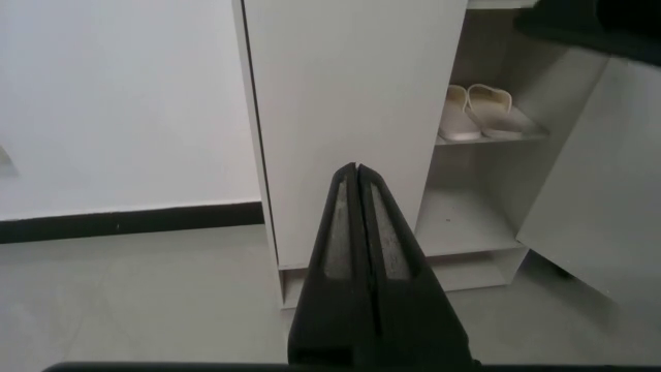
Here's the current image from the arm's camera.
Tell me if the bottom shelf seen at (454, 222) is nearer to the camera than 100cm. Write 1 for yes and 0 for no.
1
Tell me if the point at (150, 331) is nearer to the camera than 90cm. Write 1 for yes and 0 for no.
1
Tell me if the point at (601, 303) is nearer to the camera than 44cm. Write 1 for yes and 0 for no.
0
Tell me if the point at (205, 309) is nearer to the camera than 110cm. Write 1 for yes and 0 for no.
1
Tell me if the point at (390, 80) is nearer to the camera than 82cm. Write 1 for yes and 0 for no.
1
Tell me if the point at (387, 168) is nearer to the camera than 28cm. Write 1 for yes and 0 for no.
0
